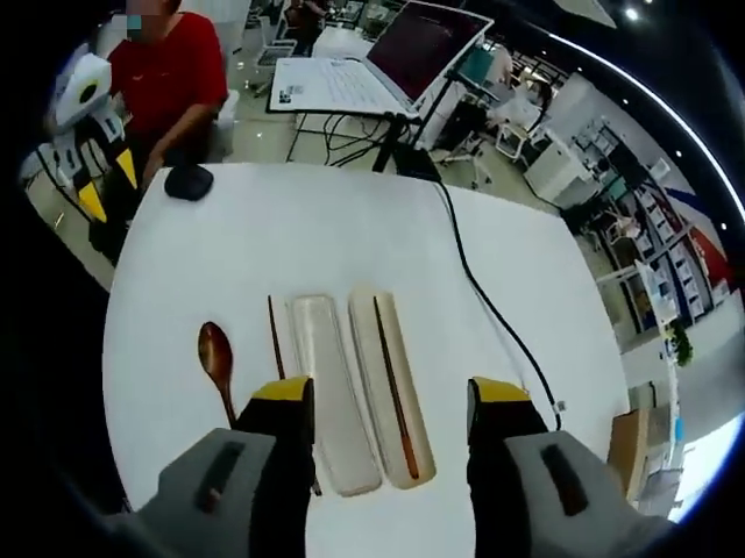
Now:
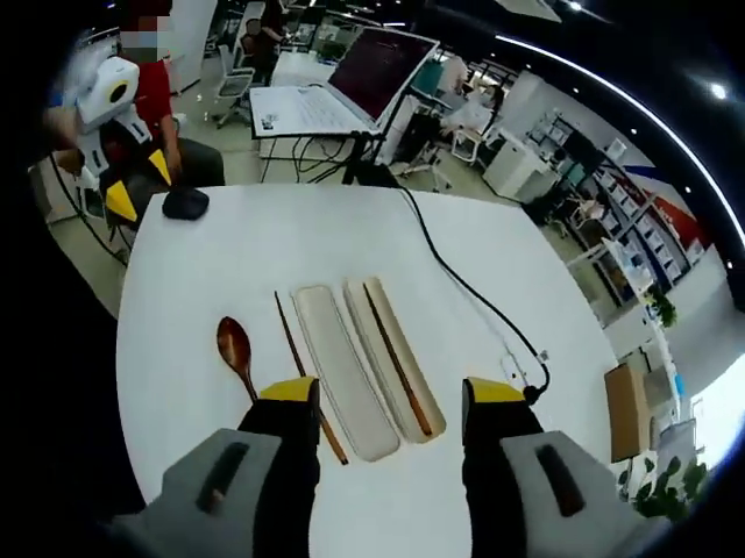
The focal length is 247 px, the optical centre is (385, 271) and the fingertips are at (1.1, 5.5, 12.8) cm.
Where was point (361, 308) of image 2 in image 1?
[365, 327]
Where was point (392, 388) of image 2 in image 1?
[385, 424]
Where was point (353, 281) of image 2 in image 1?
[361, 294]
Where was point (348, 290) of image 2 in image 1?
[354, 304]
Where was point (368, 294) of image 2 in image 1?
[377, 311]
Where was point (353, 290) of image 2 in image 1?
[359, 304]
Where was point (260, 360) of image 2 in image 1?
[241, 376]
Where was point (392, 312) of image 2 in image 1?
[401, 335]
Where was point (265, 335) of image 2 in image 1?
[251, 346]
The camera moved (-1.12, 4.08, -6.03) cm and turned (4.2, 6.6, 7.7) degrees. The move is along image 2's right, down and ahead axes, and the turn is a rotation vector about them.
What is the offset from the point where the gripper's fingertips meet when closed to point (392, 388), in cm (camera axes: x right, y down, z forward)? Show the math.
In image 1: (385, 424)
Lens distortion: too large to triangulate
Estimated depth ≈ 27.3 cm
Right of the camera ≈ 0.9 cm
Down from the camera ≈ 14.1 cm
From the fingertips = (right, down, depth) - fingertips = (0.9, 14.1, 27.3) - (1.1, 5.5, 12.8) = (-0.2, 8.6, 14.5) cm
Would the fingertips close on that exact spot? no
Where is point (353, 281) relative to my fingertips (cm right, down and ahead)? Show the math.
In image 1: (361, 294)
Lens distortion: small
Without the rotation = (361, 294) rotated by (-4.2, -6.6, -7.7) degrees = (336, 318)
Shift in y = 318 - 281 = 37 px
Pixels from centre = 318 - 271 = 47 px
Depth = (focal length × move down - pixels from centre × move ahead) / shift = (247 × 4.08 - 47 × (-6.03)) / 37 = (1007.76 - (-283.41)) / 37 = 1291.17 / 37 = 34.9 cm
Right of the camera = (x - centre x) × depth / focal length = (353 - 385) × 34.9 / 247 = -4.5 cm
Down from the camera = (y - centre y) × depth / focal length = (281 - 271) × 34.9 / 247 = 1.4 cm
From the fingertips = (right, down, depth) - fingertips = (-4.5, 1.4, 34.9) - (1.1, 5.5, 12.8) = (-5.6, -4.1, 22.1) cm
Would the fingertips close on that exact spot? no
